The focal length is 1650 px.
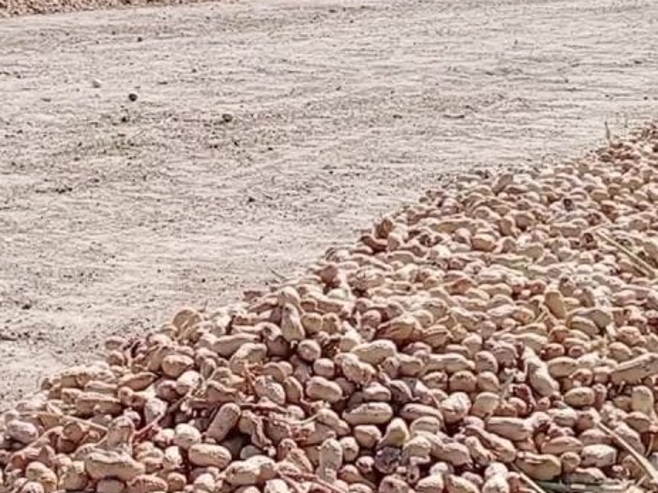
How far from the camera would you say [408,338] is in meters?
4.42

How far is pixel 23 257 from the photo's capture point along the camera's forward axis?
7.35 m

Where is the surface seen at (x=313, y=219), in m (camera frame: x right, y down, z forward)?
(-0.08, -0.13, 8.26)

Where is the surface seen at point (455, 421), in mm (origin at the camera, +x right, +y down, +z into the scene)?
(302, 421, 4035)

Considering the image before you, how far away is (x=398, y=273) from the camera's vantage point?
5.20 meters

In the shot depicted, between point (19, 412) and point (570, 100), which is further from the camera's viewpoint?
point (570, 100)

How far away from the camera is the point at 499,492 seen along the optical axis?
3.71 metres

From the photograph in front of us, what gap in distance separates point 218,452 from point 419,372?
64 cm

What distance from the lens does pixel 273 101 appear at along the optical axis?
39.8 feet

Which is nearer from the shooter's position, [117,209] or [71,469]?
[71,469]

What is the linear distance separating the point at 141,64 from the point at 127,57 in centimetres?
51

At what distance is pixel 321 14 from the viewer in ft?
61.7

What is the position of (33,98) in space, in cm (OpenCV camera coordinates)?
(-216, -108, 1192)

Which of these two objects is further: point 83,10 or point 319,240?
point 83,10

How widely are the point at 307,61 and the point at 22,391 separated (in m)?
9.16

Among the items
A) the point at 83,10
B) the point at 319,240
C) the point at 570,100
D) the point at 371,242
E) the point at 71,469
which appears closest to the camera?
the point at 71,469

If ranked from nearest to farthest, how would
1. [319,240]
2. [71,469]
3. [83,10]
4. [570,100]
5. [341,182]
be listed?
[71,469] < [319,240] < [341,182] < [570,100] < [83,10]

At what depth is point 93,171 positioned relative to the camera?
9361 millimetres

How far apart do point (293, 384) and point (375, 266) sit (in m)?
1.30

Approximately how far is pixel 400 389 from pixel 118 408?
725mm

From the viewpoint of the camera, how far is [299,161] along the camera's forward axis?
385 inches

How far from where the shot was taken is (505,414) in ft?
13.4

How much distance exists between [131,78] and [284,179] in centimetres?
415
